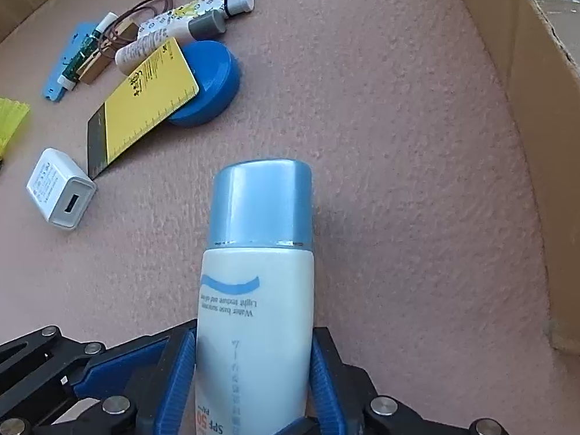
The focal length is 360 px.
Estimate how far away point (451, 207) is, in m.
0.117
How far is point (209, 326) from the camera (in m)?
0.111
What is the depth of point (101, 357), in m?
0.121
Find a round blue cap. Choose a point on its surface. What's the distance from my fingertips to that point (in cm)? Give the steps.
Where the fingertips would meet: pixel (251, 344), depth ≈ 12.9 cm
Round blue cap: pixel (261, 203), depth ≈ 11.0 cm
Forward = object depth - fingertip depth = 11.0 - 12.9 = -1.9 cm
Right of the fingertips ≈ 0.3 cm
Down from the fingertips ≈ -5.0 cm
Distance = sqrt(forward^2 + right^2 + down^2) = sqrt((-1.9)^2 + 0.3^2 + (-5.0)^2) = 5.4 cm
